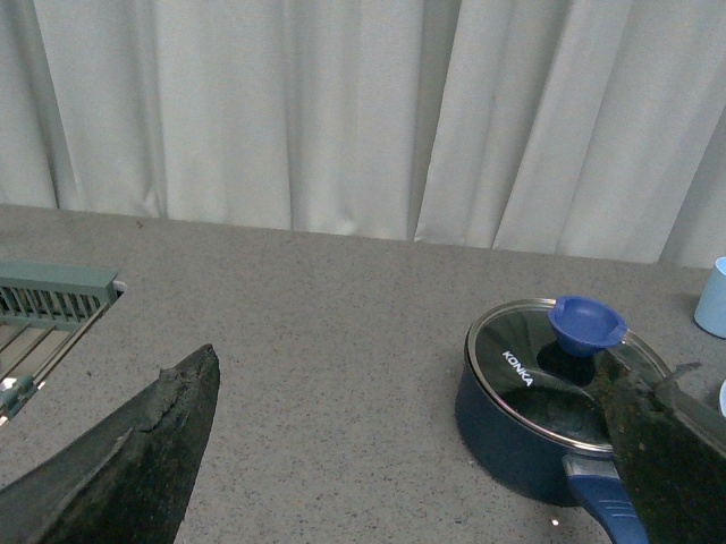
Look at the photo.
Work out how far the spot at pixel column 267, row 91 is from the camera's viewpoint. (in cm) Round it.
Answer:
61 cm.
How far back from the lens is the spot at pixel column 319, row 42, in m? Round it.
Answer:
0.58 m.
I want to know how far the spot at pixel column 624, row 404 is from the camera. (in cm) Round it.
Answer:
9 cm.
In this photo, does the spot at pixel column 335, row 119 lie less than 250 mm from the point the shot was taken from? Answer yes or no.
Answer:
No.
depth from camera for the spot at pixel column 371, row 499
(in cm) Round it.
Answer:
36 cm.
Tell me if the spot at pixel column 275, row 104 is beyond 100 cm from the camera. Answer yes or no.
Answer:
No.
